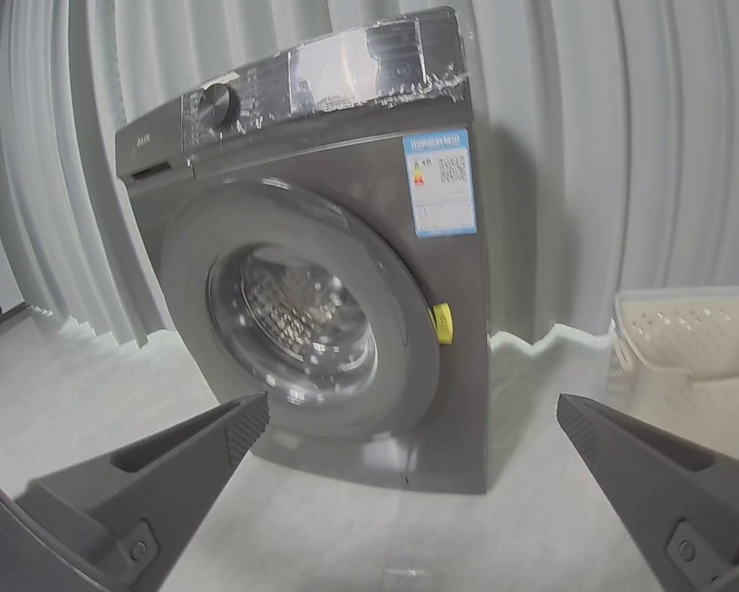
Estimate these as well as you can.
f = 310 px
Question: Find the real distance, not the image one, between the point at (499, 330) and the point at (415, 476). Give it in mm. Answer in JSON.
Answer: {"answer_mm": 595}

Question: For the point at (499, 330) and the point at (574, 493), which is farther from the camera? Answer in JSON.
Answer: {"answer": "point at (499, 330)"}

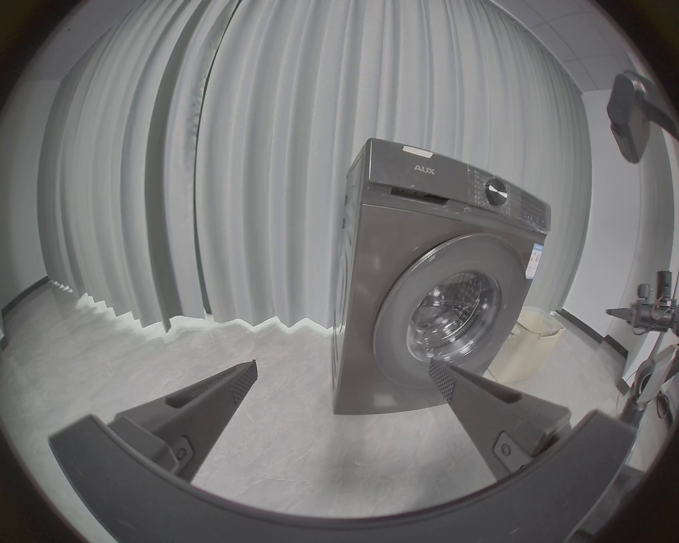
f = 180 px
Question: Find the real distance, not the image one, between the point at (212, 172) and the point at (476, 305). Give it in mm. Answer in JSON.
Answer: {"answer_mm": 1182}

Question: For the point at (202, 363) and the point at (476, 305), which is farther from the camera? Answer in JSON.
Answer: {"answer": "point at (202, 363)"}

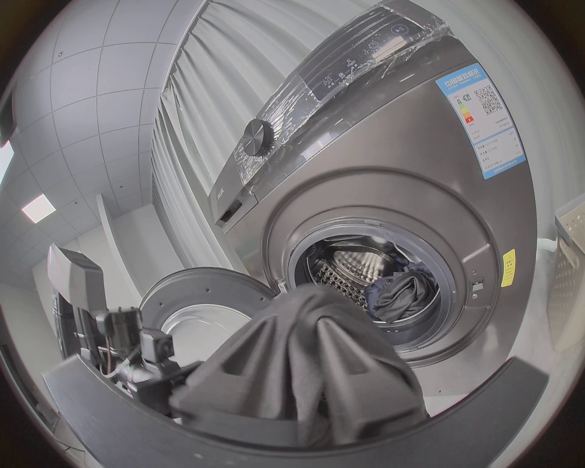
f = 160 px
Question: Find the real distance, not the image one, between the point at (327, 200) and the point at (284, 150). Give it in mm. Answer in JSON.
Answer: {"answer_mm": 95}

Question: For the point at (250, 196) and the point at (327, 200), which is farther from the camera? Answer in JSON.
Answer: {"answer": "point at (250, 196)"}

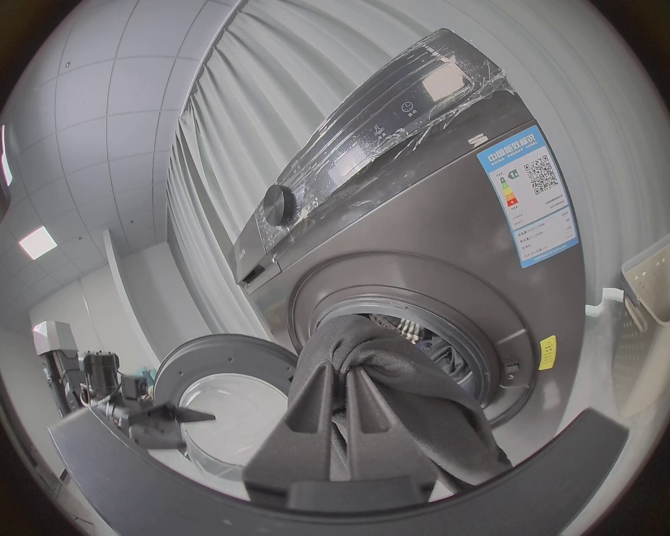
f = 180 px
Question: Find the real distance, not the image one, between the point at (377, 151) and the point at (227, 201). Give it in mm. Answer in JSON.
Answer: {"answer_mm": 1416}

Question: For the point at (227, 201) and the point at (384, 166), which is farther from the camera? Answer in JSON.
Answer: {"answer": "point at (227, 201)"}

